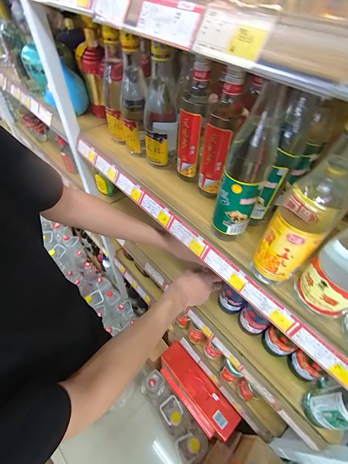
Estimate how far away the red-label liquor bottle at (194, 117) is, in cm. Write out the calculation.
Opposite edges: (201, 56), (181, 177)
Actual size ~ 24.0 cm
Size in pixels = sqrt((201 - 181)**2 + (177 - 56)**2) = 123 px
Focal length ~ 230 px
Depth = focal length * actual size / size in pixels = 230 * 24.0 / 123 = 44.9 cm
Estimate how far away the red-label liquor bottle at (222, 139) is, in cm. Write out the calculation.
Opposite edges: (238, 68), (201, 192)
Actual size ~ 23.5 cm
Size in pixels = sqrt((238 - 201)**2 + (192 - 68)**2) = 129 px
Depth = focal length * actual size / size in pixels = 230 * 23.5 / 129 = 41.9 cm
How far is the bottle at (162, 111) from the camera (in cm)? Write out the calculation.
Opposite edges: (160, 42), (159, 167)
Actual size ~ 26.4 cm
Size in pixels = sqrt((160 - 159)**2 + (167 - 42)**2) = 125 px
Depth = focal length * actual size / size in pixels = 230 * 26.4 / 125 = 48.6 cm
